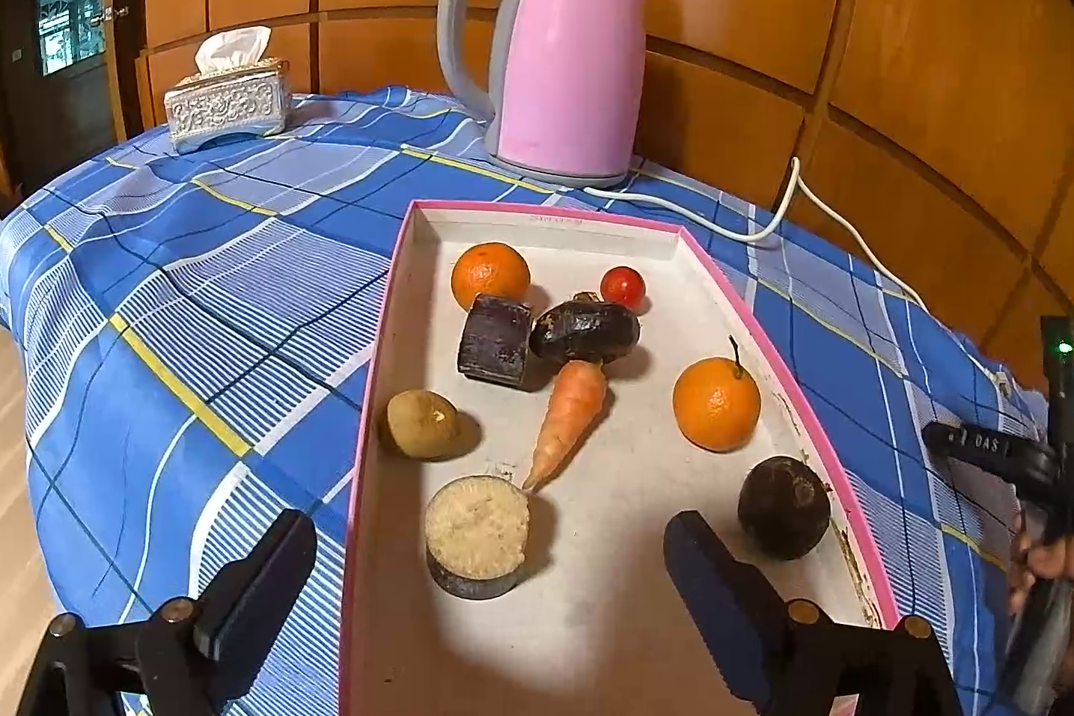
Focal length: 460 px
Question: Suppose a hand passes sideways just in front of the lens, blocking the small yellow fruit at pixel (419, 420) earlier than the cherry tomato at pixel (623, 284). From which side, right or left, did it enter?
Answer: left

Question: Suppose the picture is drawn on a screen starting at its bottom row. Which shows up first, the cherry tomato at pixel (623, 284) or the small yellow fruit at pixel (419, 420)?
Answer: the small yellow fruit

